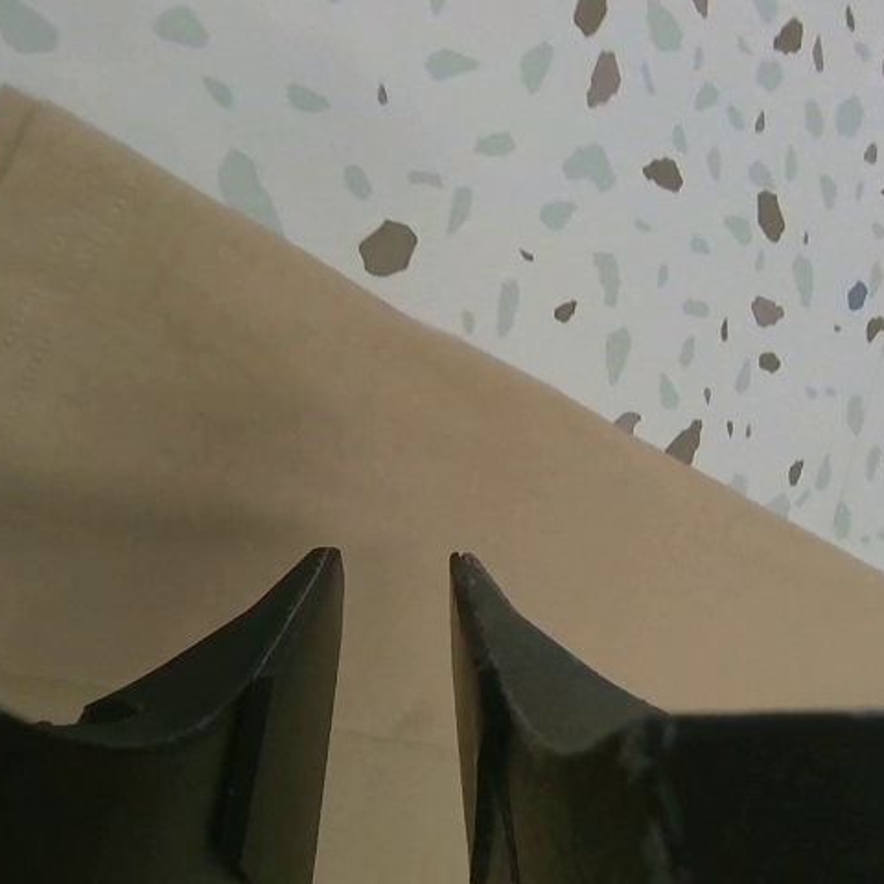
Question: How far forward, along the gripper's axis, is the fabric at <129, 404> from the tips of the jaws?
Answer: roughly 43 millimetres

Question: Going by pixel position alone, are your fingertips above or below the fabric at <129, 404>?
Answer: below

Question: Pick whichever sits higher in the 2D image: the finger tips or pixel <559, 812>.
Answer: the finger tips

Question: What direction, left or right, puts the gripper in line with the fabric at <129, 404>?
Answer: left

